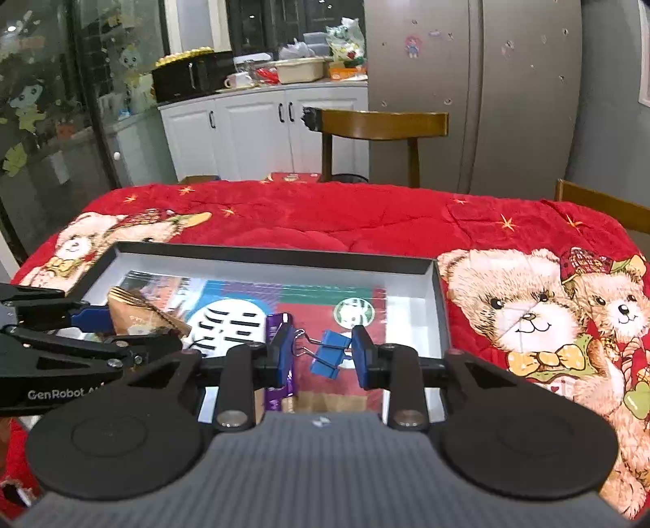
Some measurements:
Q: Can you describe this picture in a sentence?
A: A black gripper reaches toward a tray holding a blue binder clip and other small items, on a table with a red teddy bear cover, with a kitchen behind.
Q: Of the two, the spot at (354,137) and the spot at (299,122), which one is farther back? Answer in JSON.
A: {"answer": "spot at (299,122)"}
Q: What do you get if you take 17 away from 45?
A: 28
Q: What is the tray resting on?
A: A red cover with teddy bears
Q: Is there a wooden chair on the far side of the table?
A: Yes, there is.
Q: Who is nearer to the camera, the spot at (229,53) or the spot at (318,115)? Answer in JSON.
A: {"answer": "spot at (318,115)"}
